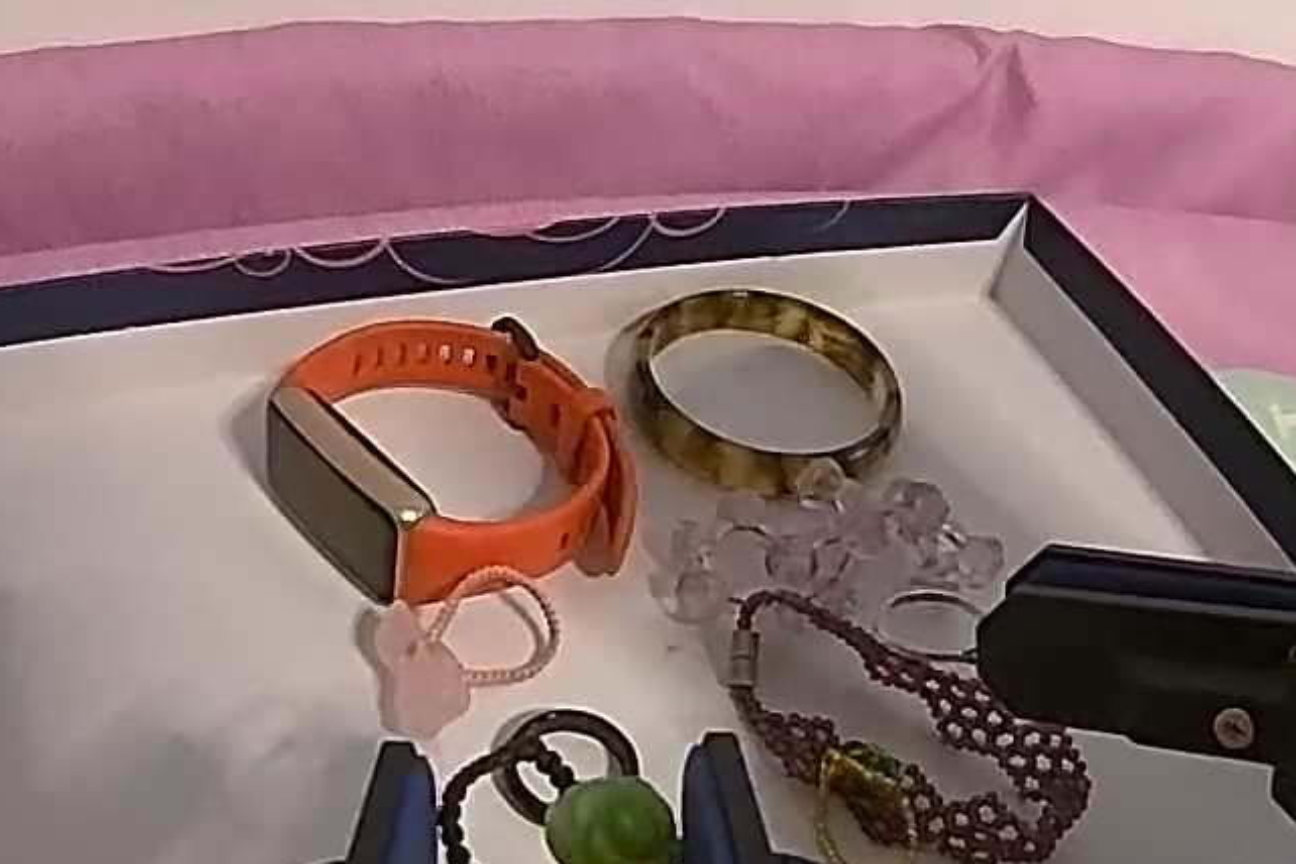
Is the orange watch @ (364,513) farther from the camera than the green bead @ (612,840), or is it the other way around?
The orange watch is the more distant one.
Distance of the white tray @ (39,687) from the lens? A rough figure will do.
20 cm or so.
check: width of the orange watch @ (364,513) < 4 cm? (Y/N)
N.
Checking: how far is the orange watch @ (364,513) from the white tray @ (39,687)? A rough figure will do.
Looks like 6 cm.
